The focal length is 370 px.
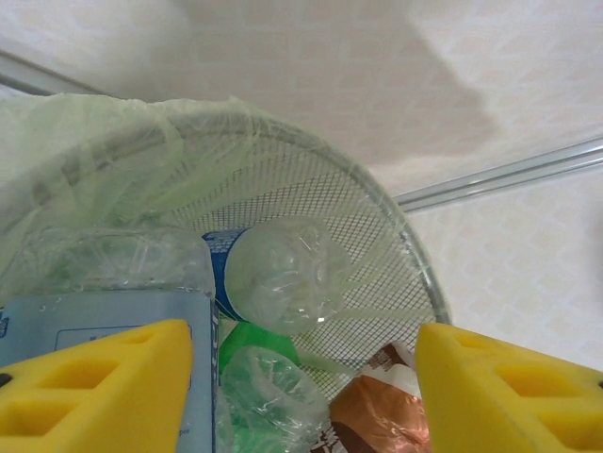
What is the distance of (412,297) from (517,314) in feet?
1.553

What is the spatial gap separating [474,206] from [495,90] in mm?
302

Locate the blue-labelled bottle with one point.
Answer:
[114, 312]

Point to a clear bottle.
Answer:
[284,277]

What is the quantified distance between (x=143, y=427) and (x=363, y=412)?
5.64 inches

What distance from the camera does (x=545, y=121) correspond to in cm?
47.7

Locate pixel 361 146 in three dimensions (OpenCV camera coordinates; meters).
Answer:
(0.089, -0.113, 0.536)

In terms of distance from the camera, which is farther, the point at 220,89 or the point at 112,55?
the point at 220,89

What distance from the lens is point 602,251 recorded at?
527 millimetres

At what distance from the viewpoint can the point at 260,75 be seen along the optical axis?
0.377m

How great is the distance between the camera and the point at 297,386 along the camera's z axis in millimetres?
199

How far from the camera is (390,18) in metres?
0.307

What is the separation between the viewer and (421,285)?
21.9 cm

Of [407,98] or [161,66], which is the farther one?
[407,98]

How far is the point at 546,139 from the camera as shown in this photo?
1.723 ft

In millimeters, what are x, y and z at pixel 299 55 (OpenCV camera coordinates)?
(-1, -161, 349)

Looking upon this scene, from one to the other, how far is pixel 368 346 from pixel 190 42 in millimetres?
298

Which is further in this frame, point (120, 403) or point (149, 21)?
point (149, 21)

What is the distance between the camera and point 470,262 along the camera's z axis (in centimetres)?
65.5
